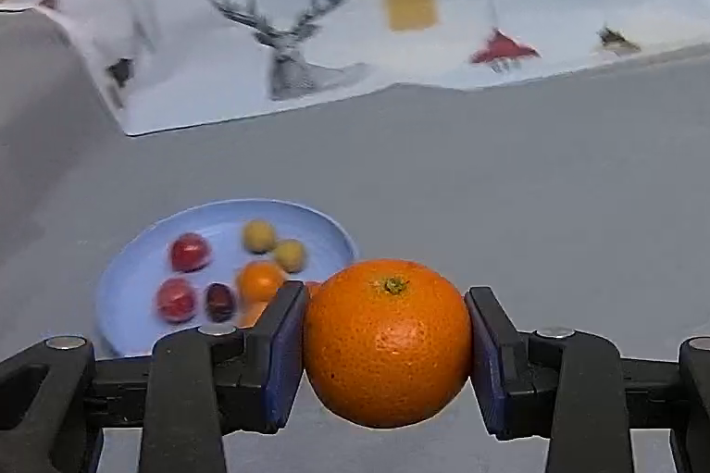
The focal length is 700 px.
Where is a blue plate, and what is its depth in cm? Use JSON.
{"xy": [129, 321], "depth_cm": 48.0}
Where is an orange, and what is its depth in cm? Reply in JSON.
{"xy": [386, 329], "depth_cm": 11.5}
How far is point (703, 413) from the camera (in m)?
0.073
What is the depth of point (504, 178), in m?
0.605
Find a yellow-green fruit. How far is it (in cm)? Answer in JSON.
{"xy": [257, 238], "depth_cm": 54.6}
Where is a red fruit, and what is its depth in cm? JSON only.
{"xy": [191, 251], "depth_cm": 52.9}
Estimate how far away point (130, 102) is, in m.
0.776
